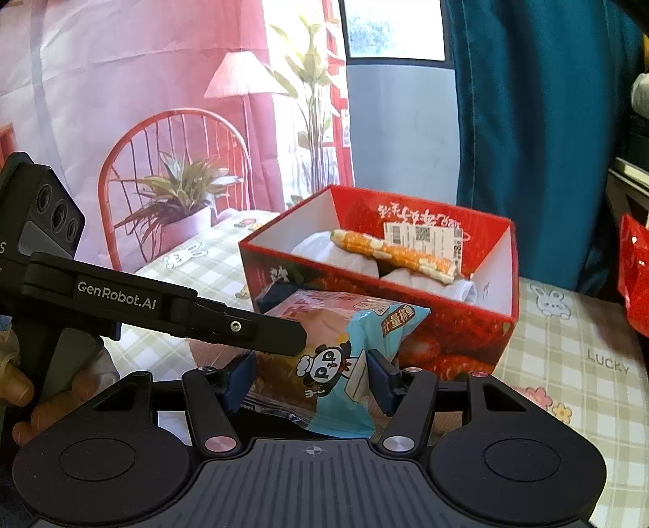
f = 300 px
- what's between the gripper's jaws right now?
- a snack bag with a cartoon character
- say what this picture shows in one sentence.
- a black gripper with a cartoon snack bag between its jaws in front of an open red box on a checkered tablecloth.
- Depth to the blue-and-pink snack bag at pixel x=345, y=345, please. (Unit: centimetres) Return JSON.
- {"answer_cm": 12.9}
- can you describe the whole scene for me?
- a black gripper is reaching over a table with a green checkered cloth, with a shiny snack bag between its jaws. just behind the bag is an open red box holding some white items and an orange stick-shaped packet. in the background there's a pink printed backdrop with a chair, plants and a lamp, plus a dark teal curtain.
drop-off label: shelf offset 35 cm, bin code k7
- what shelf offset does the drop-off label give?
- 35 cm
